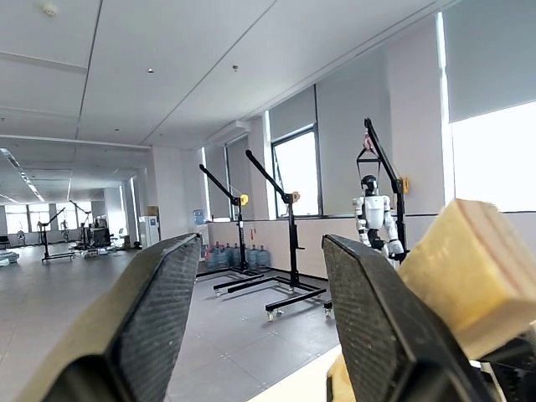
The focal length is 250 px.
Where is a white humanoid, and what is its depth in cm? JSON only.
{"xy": [371, 207], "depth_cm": 192.9}
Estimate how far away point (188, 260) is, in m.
0.087
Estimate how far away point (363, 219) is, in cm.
195.8
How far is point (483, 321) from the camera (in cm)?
6.7
